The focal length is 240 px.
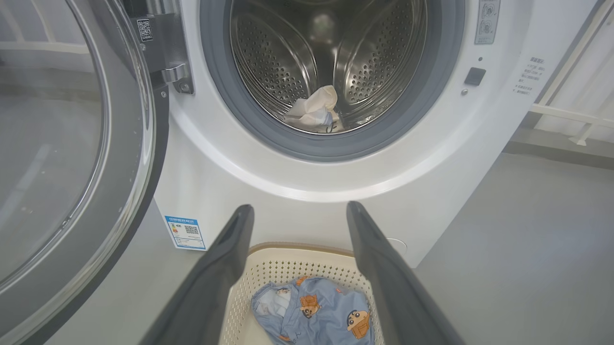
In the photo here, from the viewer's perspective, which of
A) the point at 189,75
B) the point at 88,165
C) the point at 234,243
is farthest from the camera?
the point at 189,75

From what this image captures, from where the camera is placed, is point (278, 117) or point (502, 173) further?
point (502, 173)

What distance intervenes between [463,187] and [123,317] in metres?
0.675

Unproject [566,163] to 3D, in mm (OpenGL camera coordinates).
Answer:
(1315, 6, -1112)

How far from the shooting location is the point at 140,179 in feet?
0.635

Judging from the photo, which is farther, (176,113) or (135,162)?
(176,113)

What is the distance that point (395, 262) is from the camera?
70 mm

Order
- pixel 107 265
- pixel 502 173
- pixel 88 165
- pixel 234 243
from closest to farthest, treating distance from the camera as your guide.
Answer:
pixel 234 243 < pixel 107 265 < pixel 88 165 < pixel 502 173

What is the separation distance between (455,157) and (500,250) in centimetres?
49.4

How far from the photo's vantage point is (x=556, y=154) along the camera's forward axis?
1134 millimetres

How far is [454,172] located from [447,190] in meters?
0.042

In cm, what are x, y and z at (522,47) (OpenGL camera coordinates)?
(26.3, 14.2, -27.0)

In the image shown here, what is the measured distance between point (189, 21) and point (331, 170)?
29.2 cm

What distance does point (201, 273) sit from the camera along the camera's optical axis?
67 millimetres

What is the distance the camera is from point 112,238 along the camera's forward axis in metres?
0.173

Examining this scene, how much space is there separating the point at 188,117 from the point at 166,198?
0.571 feet

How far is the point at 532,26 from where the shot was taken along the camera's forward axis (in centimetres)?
25.6

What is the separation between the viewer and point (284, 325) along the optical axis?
428mm

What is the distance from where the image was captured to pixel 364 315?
42.0 cm

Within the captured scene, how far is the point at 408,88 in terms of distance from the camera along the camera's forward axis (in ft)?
1.146

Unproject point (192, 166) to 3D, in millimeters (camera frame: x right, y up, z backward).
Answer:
(-186, -3, -388)

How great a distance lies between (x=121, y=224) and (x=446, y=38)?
392mm

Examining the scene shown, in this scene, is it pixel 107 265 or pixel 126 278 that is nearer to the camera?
pixel 107 265
